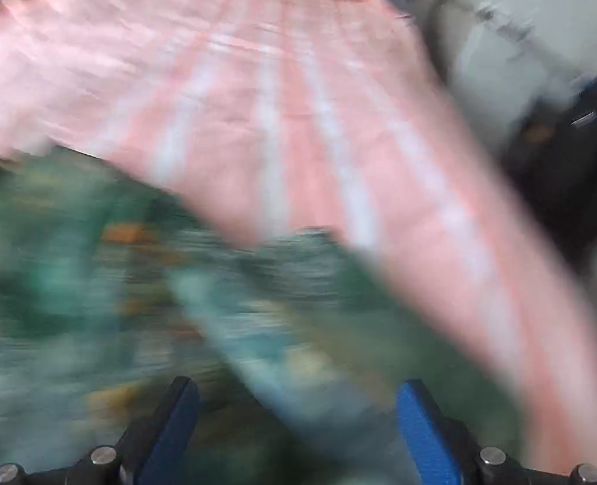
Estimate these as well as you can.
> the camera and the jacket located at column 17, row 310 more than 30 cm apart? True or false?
false
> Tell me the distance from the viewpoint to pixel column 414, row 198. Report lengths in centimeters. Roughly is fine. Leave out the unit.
38
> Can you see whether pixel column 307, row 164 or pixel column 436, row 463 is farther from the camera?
pixel column 307, row 164
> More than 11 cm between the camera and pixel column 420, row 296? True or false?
true
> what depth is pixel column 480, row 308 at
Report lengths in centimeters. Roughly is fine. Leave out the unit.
28
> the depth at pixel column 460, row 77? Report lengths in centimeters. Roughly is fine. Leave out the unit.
124
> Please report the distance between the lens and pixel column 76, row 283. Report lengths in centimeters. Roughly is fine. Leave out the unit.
19
